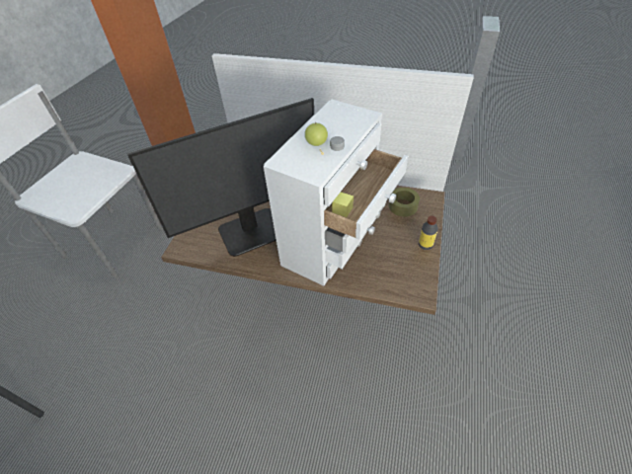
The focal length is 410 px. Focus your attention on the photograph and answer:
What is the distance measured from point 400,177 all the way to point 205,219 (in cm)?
65.5

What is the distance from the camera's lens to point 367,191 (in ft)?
4.074

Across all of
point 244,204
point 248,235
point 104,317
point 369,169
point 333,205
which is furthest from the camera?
point 104,317

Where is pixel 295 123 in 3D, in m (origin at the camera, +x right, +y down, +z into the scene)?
(-0.065, -0.354, 1.268)

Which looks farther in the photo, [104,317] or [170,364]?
[104,317]

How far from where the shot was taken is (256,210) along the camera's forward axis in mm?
1591

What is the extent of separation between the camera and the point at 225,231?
151.2cm

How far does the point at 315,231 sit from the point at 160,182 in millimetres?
480

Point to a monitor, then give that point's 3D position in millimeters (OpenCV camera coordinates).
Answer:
(219, 176), at (-304, -192, 1272)

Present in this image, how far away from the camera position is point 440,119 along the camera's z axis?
1.557 m

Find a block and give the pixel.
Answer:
[343, 204]

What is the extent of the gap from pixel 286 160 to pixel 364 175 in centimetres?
30.7

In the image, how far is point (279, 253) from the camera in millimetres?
1355

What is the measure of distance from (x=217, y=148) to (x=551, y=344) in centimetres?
169.4

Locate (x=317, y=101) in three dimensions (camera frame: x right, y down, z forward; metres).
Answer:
(0.004, -0.546, 1.629)

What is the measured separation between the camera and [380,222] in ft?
5.002

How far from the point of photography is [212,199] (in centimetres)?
132.4

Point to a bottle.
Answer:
(428, 233)

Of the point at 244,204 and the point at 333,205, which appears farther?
the point at 244,204

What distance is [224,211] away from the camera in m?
1.383
